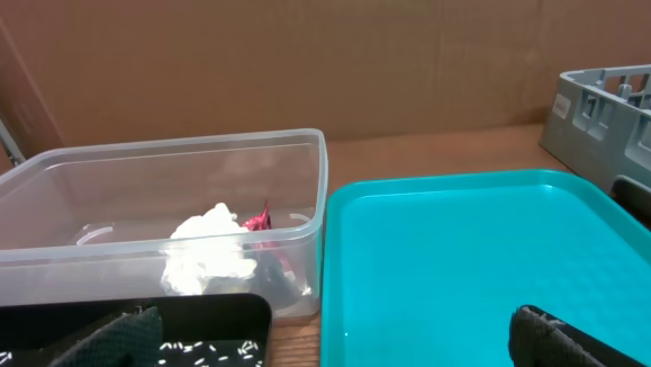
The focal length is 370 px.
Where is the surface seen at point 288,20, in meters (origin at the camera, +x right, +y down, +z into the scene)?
(-0.054, -0.237, 0.539)

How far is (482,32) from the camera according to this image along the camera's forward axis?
0.536m

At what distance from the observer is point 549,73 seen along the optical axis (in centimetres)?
56.6

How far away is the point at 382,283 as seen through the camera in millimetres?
324

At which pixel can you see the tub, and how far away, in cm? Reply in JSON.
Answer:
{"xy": [89, 200], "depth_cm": 43.8}

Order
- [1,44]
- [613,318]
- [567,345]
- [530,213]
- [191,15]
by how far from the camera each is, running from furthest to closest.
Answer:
[1,44]
[191,15]
[530,213]
[613,318]
[567,345]

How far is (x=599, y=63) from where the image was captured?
558mm

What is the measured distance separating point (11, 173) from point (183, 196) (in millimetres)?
161

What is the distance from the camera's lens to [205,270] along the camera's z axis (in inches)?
10.23

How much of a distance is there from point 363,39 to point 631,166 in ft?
1.225

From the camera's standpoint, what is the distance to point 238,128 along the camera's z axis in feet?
2.071

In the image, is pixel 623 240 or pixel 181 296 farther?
pixel 623 240

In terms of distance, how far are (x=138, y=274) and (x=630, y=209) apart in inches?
19.02

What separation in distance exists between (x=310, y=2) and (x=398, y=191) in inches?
11.80

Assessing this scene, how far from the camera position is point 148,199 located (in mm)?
439

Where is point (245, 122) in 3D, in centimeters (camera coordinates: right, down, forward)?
(-13.4, -10.3, 62.4)

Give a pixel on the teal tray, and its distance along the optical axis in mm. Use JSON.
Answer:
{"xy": [460, 267], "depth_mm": 331}

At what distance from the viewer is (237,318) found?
0.274 meters

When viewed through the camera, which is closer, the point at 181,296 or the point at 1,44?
the point at 181,296
